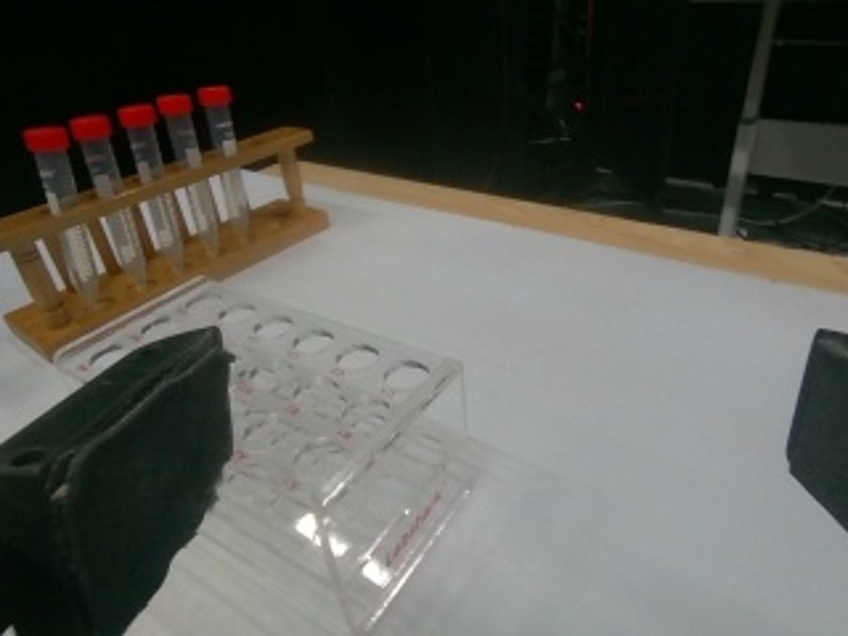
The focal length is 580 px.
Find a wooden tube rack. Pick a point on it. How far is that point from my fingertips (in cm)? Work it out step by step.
Where the fingertips would meet: pixel (495, 351), depth ≈ 11.2 cm
Wooden tube rack: pixel (19, 234), depth ≈ 32.9 cm
Ahead = object depth - fingertip depth = 32.9 - 11.2 = 21.7 cm
Right of the fingertips ≈ -25.6 cm
Down from the fingertips ≈ -5.4 cm
Straight-line distance = √(ahead² + right² + down²) = √(21.7² + (-25.6)² + (-5.4)²) = 34.0 cm
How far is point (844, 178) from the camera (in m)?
1.44
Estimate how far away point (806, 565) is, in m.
0.21
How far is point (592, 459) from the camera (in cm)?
26.6
